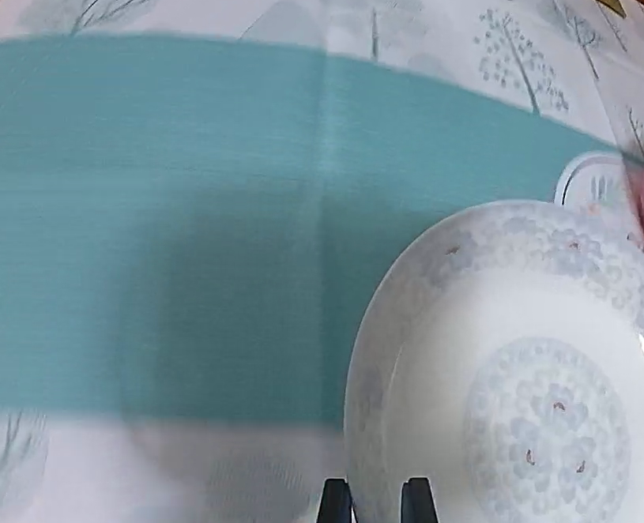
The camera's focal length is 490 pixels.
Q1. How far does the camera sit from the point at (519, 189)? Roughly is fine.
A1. 29 centimetres

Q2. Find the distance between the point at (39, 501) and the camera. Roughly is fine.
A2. 16 centimetres

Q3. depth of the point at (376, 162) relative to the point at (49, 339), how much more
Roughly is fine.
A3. 8 centimetres

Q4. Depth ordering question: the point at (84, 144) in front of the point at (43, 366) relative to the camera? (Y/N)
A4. N

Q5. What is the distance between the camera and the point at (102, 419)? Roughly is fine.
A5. 18 centimetres

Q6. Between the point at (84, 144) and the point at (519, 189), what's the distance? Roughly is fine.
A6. 25 centimetres

